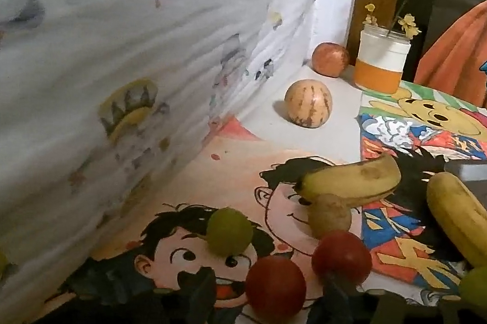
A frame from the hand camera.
i want the green grape at (x=229, y=231) where the printed cloth at (x=81, y=60) is. how far left/right, up/down and forward/back in camera terms? I need it in cm.

3.9 cm to the left; 6.3 cm up; 9.2 cm back

left or right: which way does the printed cloth at (x=81, y=60) go to reach the red tomato at (x=275, y=290)?

Right

Is the red tomato at (x=275, y=290) more than 1.2 cm in width? Reply YES or NO.

YES

